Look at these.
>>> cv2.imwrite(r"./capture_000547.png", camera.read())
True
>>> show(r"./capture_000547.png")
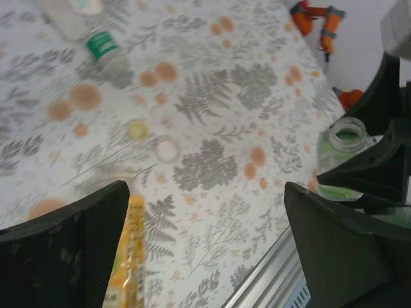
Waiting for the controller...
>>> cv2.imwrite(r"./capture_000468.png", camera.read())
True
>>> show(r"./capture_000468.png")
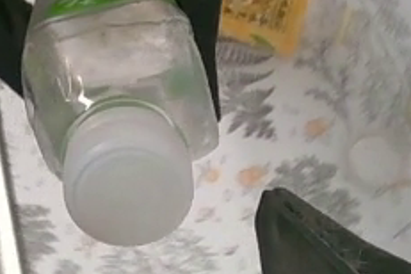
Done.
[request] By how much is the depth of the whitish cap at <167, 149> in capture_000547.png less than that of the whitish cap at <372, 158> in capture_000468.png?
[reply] 74mm
